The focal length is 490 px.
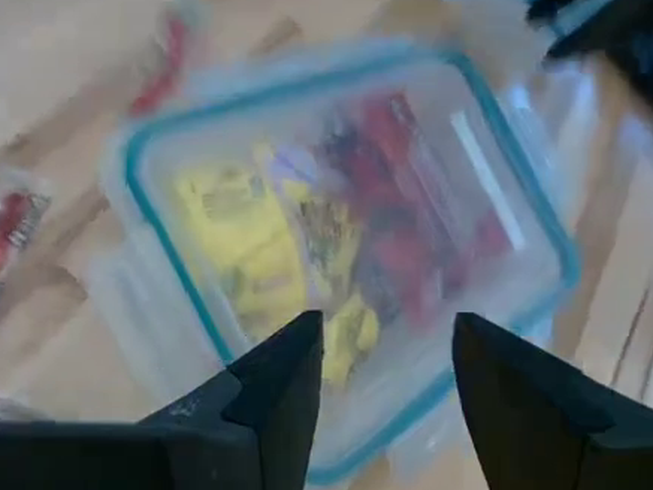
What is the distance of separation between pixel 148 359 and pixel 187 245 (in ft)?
0.229

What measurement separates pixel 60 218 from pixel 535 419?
10.77 inches

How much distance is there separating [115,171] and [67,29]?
0.319 ft

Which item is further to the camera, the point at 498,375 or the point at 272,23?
the point at 272,23

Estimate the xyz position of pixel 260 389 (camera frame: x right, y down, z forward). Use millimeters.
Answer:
(-9, 21, 70)

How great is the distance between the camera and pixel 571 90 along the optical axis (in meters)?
0.505

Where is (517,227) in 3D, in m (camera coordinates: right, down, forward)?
(0.166, -0.015, 0.414)

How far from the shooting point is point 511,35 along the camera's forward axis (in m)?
0.491

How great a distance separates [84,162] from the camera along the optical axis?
28.6 centimetres

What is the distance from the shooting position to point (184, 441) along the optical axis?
0.037m

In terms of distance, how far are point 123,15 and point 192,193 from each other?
0.129m

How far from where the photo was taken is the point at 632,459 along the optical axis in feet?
0.154

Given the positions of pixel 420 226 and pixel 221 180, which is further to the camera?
pixel 420 226

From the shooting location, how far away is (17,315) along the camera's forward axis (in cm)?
25.1

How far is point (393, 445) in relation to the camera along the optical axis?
0.311 metres

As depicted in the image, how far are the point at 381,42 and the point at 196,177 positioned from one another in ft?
0.689

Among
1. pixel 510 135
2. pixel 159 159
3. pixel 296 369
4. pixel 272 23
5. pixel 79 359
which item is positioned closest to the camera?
pixel 296 369

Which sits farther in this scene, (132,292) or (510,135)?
(510,135)

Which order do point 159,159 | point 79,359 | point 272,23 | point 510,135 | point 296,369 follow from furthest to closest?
1. point 510,135
2. point 272,23
3. point 159,159
4. point 79,359
5. point 296,369

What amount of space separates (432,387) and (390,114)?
216mm

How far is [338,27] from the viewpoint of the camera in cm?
39.8

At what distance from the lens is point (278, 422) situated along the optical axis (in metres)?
0.061

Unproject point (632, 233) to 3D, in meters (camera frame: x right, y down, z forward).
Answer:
(0.310, -0.011, 0.474)
